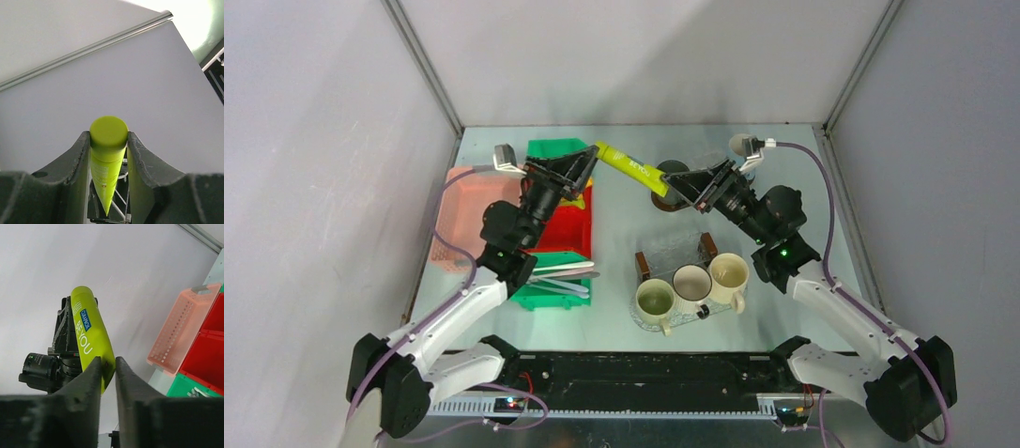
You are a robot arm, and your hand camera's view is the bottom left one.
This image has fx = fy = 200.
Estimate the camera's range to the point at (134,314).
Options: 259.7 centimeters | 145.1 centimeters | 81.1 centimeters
81.1 centimeters

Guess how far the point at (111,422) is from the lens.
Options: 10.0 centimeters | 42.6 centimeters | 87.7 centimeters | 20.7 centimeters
87.7 centimeters

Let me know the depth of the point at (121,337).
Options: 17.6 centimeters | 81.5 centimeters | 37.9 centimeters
81.5 centimeters

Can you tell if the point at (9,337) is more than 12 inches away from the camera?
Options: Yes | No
Yes

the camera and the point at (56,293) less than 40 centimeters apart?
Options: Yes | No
No

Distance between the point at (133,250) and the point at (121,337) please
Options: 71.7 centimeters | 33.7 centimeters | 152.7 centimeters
33.7 centimeters

